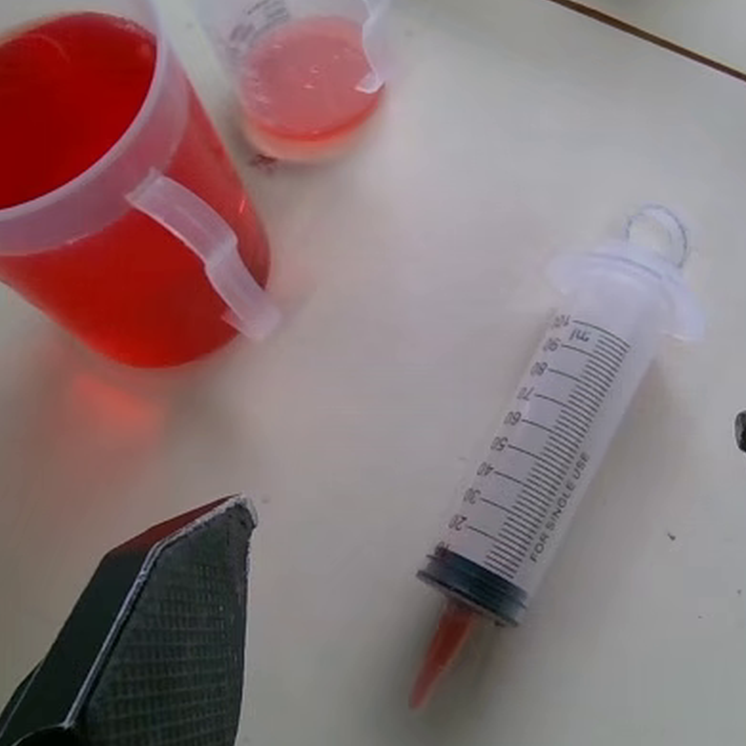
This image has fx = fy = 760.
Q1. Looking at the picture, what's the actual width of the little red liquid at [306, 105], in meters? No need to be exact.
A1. 0.05 m

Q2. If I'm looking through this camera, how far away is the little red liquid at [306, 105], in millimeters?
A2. 283 mm

